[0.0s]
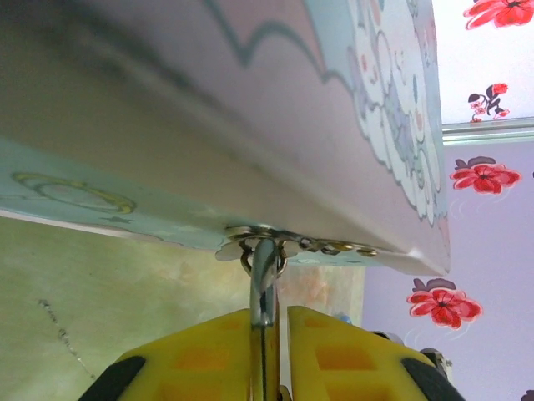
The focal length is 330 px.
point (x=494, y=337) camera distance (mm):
552
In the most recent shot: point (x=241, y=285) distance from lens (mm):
187
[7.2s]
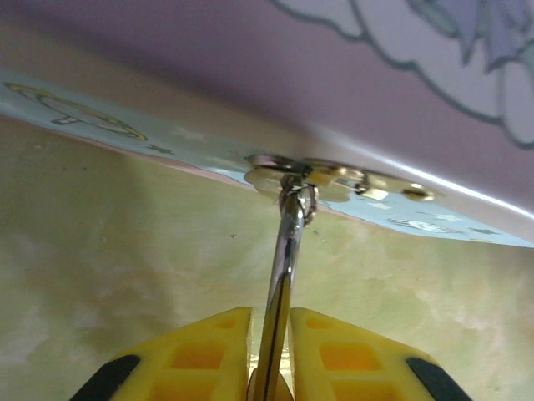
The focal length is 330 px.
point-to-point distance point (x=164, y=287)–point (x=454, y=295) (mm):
124
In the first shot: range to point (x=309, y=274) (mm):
303
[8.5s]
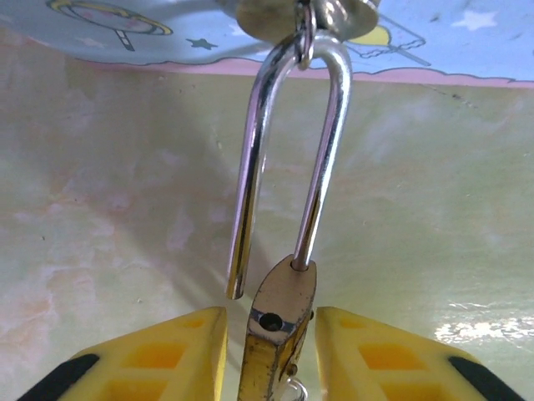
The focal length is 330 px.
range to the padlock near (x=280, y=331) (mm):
68
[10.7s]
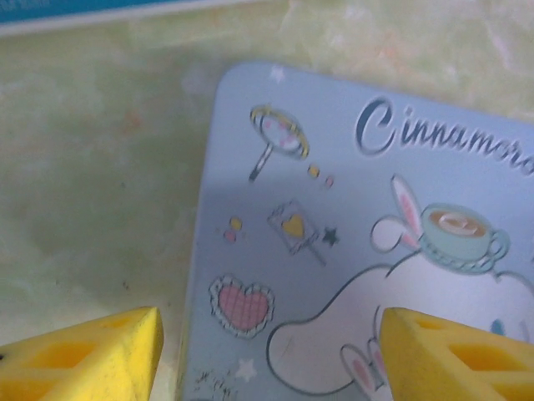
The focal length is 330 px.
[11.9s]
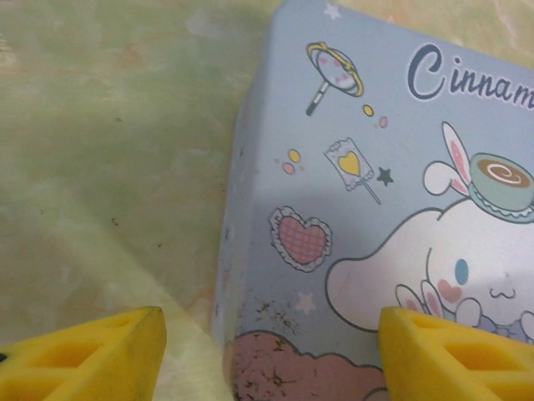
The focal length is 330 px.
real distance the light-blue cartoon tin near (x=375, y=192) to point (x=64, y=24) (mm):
163
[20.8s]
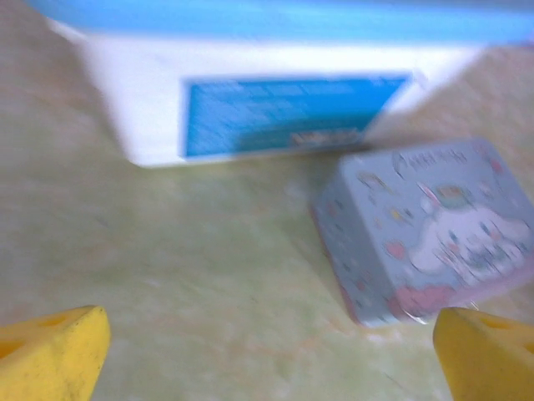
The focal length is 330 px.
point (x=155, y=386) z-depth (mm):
226
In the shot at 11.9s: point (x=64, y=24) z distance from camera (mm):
155
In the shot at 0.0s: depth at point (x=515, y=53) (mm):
531
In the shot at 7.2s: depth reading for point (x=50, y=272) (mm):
85
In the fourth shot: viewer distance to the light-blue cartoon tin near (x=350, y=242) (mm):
106
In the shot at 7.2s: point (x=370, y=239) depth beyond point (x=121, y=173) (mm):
34
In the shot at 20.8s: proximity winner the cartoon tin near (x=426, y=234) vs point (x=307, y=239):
cartoon tin near (x=426, y=234)
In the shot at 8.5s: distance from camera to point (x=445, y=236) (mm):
90
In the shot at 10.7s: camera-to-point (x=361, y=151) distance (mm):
113
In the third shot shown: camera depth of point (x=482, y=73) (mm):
76
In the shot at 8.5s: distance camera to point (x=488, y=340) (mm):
89
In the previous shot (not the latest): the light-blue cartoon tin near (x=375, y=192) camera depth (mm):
100
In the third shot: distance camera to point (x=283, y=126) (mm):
97
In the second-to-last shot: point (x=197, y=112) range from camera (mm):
166
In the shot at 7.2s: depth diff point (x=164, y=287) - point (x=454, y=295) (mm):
-48
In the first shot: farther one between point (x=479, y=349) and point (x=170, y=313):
point (x=479, y=349)
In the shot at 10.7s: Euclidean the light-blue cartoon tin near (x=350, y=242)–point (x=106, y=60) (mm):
157
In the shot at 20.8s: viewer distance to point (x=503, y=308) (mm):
324
